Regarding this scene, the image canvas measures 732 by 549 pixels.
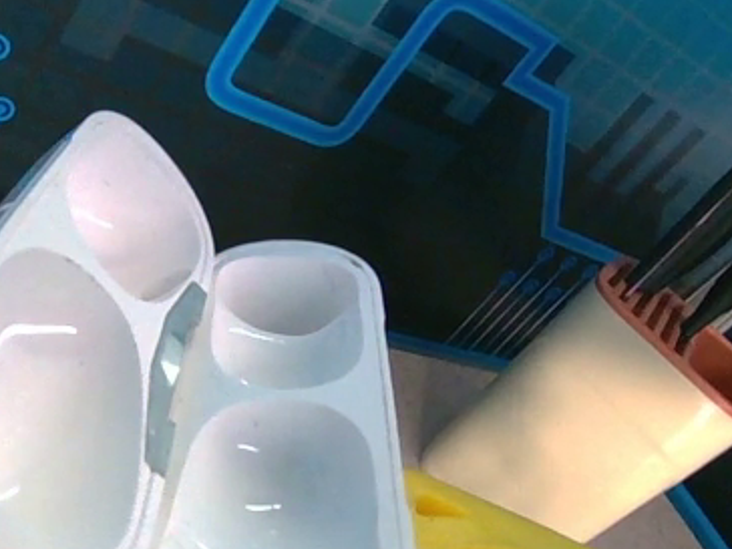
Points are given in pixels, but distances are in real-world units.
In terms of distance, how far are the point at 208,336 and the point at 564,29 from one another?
1.870 ft

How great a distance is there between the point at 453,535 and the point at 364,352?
0.060 ft

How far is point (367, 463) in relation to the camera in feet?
0.216

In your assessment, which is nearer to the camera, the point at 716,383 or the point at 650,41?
the point at 716,383

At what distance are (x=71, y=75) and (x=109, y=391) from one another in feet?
1.490

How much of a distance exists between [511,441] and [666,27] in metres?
0.340

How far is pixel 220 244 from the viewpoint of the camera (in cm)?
61.4

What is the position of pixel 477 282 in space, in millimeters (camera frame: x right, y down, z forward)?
(105, 7, 777)

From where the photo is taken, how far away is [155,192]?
85 mm

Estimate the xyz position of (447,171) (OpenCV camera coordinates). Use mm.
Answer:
(65, -85, 653)

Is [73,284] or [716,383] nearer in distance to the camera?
[73,284]

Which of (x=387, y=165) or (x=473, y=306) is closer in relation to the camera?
(x=387, y=165)

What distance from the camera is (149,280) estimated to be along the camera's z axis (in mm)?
80

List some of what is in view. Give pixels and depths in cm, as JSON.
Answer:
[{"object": "glossy rounded charging case", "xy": [220, 491], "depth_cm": 6.4}]

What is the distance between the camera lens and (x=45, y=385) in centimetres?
5.9

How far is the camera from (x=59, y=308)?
0.206 feet

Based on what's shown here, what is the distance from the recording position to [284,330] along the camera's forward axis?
0.298 feet

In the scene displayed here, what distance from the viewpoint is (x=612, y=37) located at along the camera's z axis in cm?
61.7
